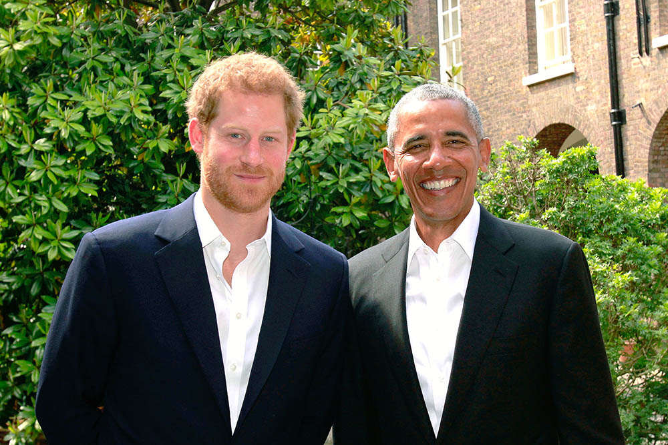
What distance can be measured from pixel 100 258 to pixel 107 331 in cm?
24

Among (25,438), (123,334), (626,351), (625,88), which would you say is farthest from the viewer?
(625,88)

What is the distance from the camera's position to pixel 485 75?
16.4 meters

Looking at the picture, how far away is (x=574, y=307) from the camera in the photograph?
238cm

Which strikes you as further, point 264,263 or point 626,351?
point 626,351

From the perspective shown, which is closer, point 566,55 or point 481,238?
point 481,238

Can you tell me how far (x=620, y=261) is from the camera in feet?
18.0

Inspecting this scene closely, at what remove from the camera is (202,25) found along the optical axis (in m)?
4.82

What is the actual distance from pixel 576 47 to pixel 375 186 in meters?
11.3

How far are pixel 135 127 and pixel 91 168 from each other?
40cm

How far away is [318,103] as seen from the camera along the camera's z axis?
4789 millimetres

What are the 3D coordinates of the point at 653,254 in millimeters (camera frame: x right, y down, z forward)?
(2359, 237, 5402)

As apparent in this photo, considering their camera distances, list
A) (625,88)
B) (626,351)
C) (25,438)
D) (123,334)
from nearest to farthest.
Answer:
(123,334), (25,438), (626,351), (625,88)

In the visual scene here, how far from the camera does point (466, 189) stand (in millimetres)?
2691

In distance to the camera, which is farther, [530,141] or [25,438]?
[530,141]

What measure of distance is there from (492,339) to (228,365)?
2.87 ft

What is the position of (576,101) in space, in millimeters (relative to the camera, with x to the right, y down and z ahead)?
(4727, -2354, 14250)

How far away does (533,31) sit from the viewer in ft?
50.6

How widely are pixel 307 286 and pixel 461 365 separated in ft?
1.99

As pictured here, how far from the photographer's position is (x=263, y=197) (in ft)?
8.22

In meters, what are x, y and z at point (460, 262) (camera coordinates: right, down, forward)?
(0.46, 0.14, 2.64)

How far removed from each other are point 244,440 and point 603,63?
42.5 ft

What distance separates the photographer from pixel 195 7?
5.14 metres
